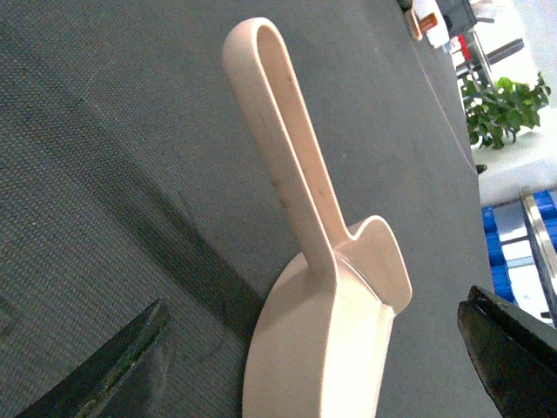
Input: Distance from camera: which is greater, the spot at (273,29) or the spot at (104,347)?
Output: The spot at (273,29)
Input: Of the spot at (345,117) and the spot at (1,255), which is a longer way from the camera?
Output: The spot at (345,117)
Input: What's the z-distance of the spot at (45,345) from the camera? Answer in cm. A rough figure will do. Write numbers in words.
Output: Thirteen centimetres
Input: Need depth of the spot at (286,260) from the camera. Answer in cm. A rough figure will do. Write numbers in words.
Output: Twenty-five centimetres
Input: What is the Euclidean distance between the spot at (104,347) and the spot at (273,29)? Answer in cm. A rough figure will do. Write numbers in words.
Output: Eleven centimetres
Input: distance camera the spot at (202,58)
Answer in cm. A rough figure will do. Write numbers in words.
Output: Twenty-five centimetres
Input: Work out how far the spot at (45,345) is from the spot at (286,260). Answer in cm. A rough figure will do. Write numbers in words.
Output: Fifteen centimetres
